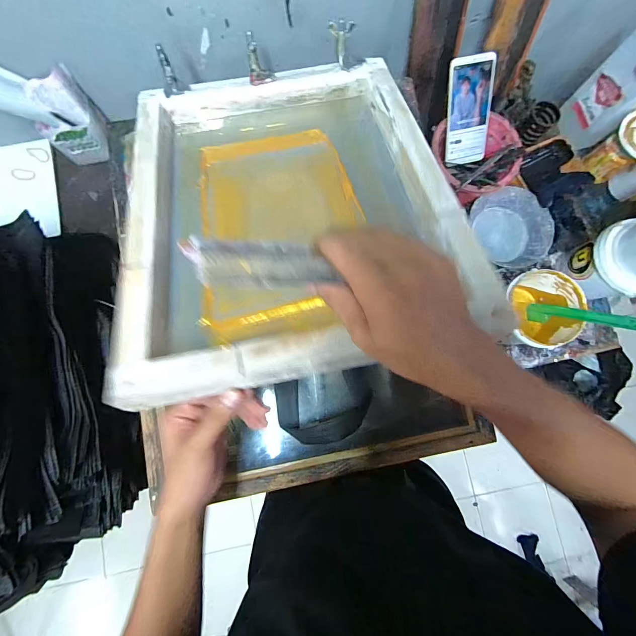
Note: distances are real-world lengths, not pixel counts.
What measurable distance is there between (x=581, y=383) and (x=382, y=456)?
1.087m

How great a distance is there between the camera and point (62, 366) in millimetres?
398

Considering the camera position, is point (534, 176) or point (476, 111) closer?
point (476, 111)

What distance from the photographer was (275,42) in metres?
0.560

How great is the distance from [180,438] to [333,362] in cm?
15.5

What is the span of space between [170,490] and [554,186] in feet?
2.525

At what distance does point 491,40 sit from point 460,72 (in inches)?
4.59

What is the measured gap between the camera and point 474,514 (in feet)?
4.322

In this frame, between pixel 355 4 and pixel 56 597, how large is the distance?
6.811ft

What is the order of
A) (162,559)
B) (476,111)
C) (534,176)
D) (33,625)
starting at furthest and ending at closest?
(33,625), (534,176), (476,111), (162,559)

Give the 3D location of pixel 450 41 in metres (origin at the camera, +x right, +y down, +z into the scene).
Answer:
(0.225, -0.470, 0.550)

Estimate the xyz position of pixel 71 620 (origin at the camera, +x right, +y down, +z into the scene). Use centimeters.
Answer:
(-99.5, 121.8, 130.7)

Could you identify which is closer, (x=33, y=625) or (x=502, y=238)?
(x=502, y=238)

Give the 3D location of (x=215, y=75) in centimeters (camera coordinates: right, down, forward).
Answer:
(-18.6, -44.0, 58.9)

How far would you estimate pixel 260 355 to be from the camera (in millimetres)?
280

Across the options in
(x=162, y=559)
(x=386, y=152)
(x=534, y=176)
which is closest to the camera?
(x=162, y=559)

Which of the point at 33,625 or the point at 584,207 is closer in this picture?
the point at 584,207

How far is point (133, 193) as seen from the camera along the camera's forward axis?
376 mm

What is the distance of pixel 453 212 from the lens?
1.140ft

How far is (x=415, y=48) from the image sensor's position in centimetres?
54.8

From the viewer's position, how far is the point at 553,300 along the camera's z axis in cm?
58.4

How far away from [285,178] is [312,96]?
0.565 feet

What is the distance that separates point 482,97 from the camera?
548mm
